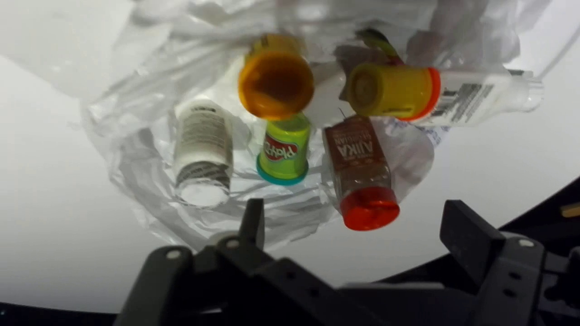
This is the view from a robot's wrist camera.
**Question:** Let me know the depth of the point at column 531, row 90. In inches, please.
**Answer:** 11.2 inches.

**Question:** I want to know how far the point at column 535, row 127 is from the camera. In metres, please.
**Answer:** 0.369 metres.

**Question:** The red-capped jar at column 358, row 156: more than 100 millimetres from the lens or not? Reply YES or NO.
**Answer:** YES.

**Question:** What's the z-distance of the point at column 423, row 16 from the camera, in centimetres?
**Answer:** 24.8 centimetres.

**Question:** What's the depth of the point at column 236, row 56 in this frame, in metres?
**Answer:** 0.203 metres.

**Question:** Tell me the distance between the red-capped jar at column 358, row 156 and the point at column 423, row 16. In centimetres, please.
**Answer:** 11.5 centimetres.

